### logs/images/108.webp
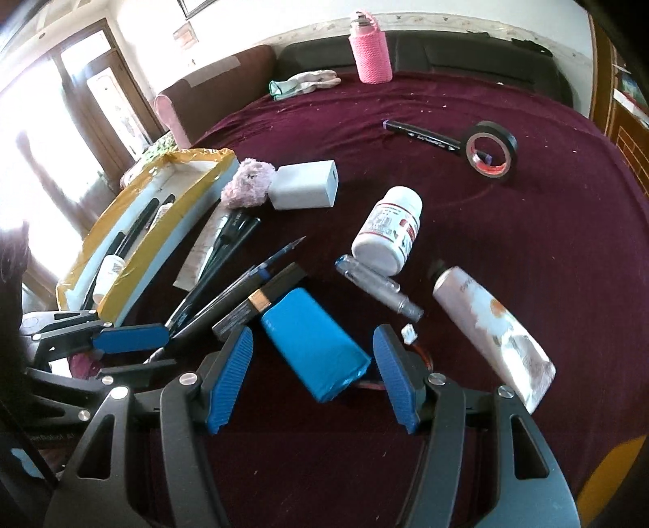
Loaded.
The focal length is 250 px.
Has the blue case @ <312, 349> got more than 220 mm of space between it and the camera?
No.
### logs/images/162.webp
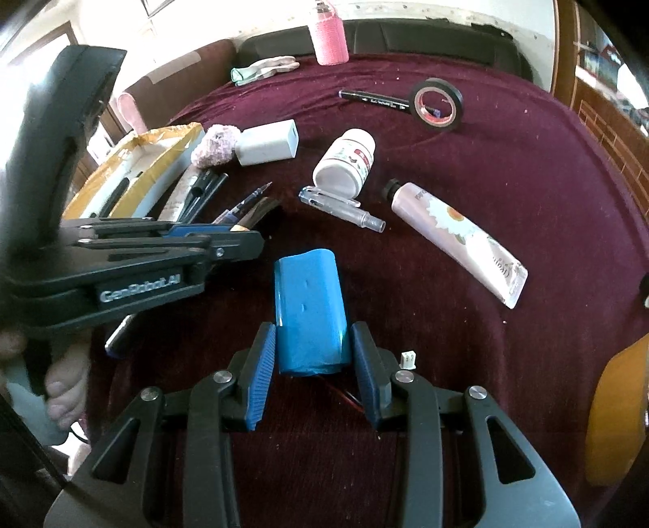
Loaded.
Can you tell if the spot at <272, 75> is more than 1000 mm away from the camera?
No.
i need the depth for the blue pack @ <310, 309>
It's 120 mm away.
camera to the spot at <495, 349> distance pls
I'd estimate 102 mm.
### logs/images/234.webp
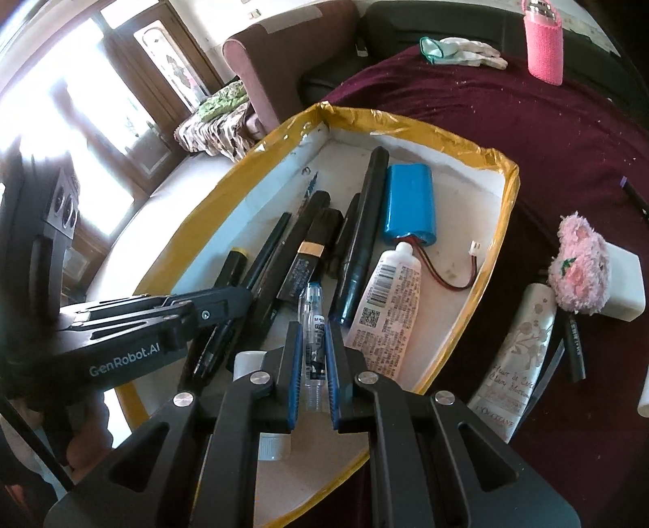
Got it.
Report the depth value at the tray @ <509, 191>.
Estimated at 110 mm.
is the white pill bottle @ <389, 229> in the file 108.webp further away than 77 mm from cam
Yes.
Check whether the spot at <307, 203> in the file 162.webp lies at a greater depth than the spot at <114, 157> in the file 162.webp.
No.
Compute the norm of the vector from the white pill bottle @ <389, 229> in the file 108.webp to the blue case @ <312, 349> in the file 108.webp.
Approximately 83 mm.
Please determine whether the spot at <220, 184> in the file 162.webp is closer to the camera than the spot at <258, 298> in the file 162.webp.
No.
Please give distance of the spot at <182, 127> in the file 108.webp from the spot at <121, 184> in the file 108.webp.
That's roughly 1664 mm.
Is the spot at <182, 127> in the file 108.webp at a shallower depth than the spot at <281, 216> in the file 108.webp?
No.
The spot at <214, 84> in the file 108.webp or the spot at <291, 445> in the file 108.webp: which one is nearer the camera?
The spot at <291, 445> in the file 108.webp is in front.
